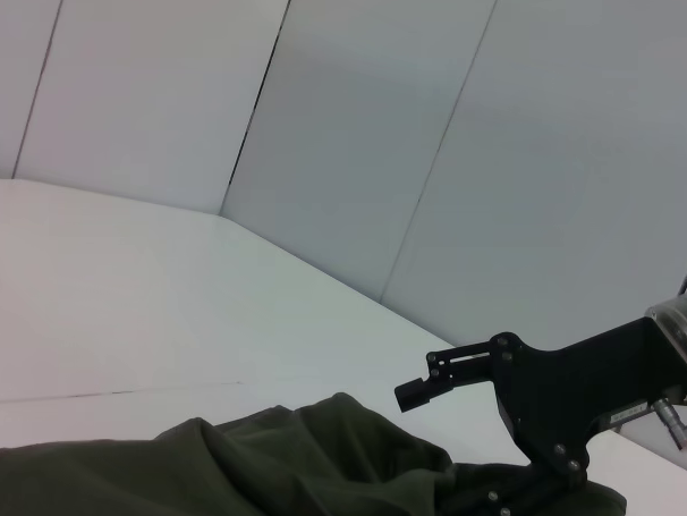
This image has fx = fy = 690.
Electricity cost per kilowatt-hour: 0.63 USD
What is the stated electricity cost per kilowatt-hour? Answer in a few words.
0.63 USD

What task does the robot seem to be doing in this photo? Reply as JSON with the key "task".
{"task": "handling a piece of fabric"}

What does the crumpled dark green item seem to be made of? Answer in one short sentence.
It seems to be made of soft fabric.

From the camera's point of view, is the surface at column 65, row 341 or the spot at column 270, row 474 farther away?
The farther one is the surface at column 65, row 341.

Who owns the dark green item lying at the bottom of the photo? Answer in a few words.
Can't tell from the photo.

